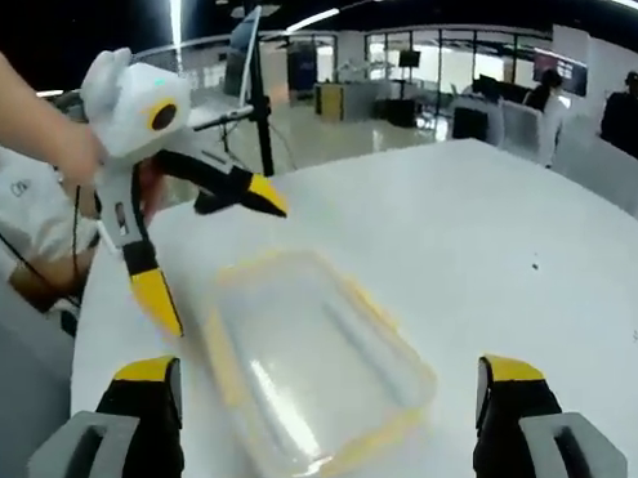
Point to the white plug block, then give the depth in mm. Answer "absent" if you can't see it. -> absent
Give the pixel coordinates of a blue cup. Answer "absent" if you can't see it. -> absent
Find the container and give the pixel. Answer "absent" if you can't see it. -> (309, 366)
